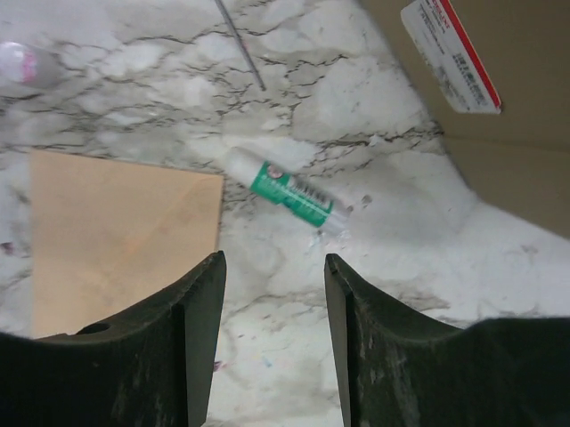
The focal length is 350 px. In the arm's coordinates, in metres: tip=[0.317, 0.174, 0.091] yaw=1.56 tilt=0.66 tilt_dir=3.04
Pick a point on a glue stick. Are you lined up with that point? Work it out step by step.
Glue stick: pixel (268, 180)
Spot straight below the gripper: (271, 222)
Error right in the image ≈ -0.001 m
Error up in the image ≈ 0.029 m
Image right, in the arm's axes = (cos(yaw), sin(yaw)) = (cos(1.56), sin(1.56)) = (0.011, 1.000)
Image up, in the arm's axes = (-sin(yaw), cos(yaw)) = (-1.000, 0.011)
Move = error right · image right + error up · image up = -0.001 · (0.011, 1.000) + 0.029 · (-1.000, 0.011) = (-0.029, -0.001) m
Goal = tip + move = (0.317, 0.174) + (-0.029, -0.001) = (0.288, 0.173) m
Length of the move = √((-0.029)² + (-0.001)²) = 0.029 m
Lined up (within 0.02 m)? 0.029 ≥ 0.02, so no
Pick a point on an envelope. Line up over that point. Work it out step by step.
Envelope: pixel (121, 229)
Spot straight below the gripper: (271, 222)
Error right in the image ≈ -0.093 m
Error up in the image ≈ -0.001 m
Image right, in the arm's axes = (cos(yaw), sin(yaw)) = (cos(1.56), sin(1.56)) = (0.011, 1.000)
Image up, in the arm's axes = (-sin(yaw), cos(yaw)) = (-1.000, 0.011)
Move = error right · image right + error up · image up = -0.093 · (0.011, 1.000) + (-0.001) · (-1.000, 0.011) = (0.000, -0.093) m
Goal = tip + move = (0.317, 0.174) + (0.000, -0.093) = (0.317, 0.081) m
Length of the move = √(0.000² + (-0.093)²) = 0.093 m
Already lined up (within 0.02 m)? 0.093 ≥ 0.02, so no
